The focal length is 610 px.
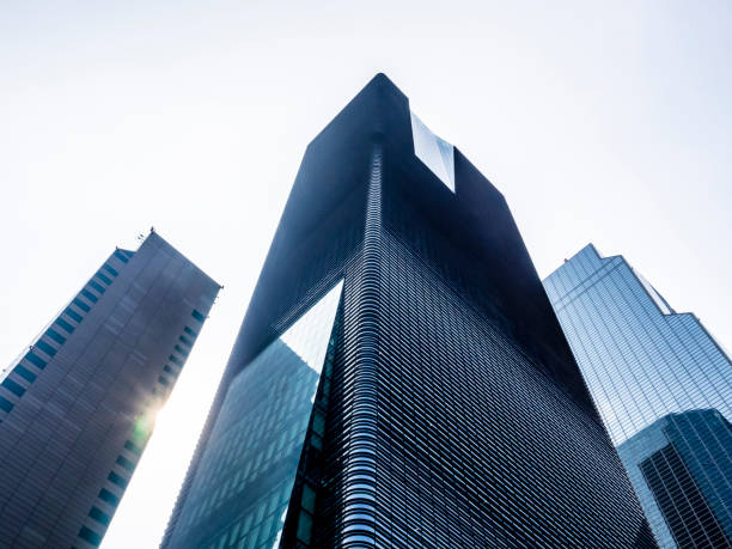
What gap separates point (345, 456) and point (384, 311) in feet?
52.7

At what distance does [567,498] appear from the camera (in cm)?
5831

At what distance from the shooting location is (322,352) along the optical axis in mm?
52688

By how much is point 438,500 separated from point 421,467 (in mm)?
2472

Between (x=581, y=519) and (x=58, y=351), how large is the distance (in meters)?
58.3

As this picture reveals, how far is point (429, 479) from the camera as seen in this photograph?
139ft

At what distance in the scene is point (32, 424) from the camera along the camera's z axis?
6034 centimetres

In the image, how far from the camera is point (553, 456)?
62.3 m

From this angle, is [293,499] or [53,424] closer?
[293,499]

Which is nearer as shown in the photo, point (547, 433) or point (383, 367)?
point (383, 367)

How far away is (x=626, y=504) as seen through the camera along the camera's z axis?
67.9m

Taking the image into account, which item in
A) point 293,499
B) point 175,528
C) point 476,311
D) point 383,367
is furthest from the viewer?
point 476,311

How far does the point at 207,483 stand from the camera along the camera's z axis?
5634 cm

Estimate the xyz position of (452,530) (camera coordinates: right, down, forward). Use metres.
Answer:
(5.68, 16.77, 39.84)

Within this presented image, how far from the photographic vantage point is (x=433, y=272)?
235ft

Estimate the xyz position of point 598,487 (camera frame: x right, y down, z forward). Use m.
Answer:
(25.45, 23.29, 66.50)

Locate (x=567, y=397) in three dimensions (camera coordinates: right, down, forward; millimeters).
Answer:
(26437, 16161, 79750)

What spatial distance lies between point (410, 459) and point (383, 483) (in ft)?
14.6

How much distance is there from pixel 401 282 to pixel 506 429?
57.2 ft

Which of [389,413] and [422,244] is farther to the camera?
[422,244]

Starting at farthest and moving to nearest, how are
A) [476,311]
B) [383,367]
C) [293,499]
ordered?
[476,311], [383,367], [293,499]

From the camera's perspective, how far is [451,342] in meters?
60.9

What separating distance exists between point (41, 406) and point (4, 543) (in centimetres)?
1516
